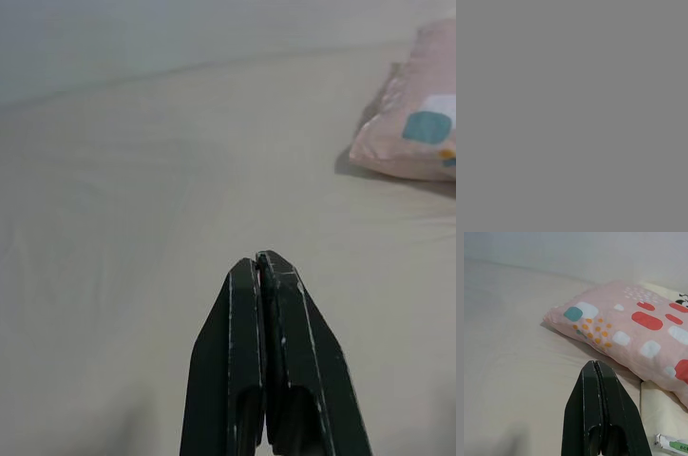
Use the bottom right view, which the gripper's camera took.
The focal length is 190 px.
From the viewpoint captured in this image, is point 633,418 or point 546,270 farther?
point 546,270

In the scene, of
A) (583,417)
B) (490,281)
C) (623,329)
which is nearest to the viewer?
(583,417)

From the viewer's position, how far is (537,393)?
42.9 centimetres

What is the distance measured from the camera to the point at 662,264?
872mm

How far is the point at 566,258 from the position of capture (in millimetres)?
882

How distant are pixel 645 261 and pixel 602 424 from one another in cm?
95.0

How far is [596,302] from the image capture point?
51.9 centimetres

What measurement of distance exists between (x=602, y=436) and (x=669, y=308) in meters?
0.54

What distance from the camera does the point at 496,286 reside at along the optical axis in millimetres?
781

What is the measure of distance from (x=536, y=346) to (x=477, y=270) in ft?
1.85

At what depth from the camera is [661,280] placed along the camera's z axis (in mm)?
916

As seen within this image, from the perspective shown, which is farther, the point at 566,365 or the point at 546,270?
the point at 546,270

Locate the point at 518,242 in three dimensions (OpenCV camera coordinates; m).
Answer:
(-0.257, -0.452, 0.855)

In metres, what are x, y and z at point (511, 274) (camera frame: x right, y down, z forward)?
(-0.282, -0.305, 0.846)

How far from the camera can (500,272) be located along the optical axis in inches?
33.66

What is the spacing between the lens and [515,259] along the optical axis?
900 millimetres

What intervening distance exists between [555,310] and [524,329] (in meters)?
0.11

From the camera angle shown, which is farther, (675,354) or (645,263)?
(645,263)

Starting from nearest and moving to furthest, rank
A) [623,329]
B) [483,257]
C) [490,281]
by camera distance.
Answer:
[623,329]
[490,281]
[483,257]

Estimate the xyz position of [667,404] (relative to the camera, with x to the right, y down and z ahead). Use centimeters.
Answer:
(20.4, 13.6, 42.4)

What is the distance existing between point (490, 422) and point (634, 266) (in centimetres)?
84.5

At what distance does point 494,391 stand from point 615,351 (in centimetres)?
28.7

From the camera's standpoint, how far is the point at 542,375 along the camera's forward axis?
18.27 inches
